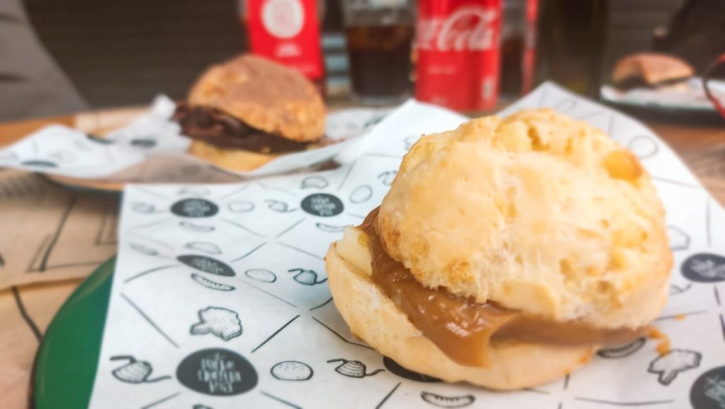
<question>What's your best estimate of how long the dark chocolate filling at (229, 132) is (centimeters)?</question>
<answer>6.8 centimeters</answer>
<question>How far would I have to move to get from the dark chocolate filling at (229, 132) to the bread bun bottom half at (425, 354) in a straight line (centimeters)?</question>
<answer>22.1 centimeters</answer>
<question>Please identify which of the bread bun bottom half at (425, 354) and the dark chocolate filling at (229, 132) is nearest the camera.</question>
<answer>the bread bun bottom half</answer>
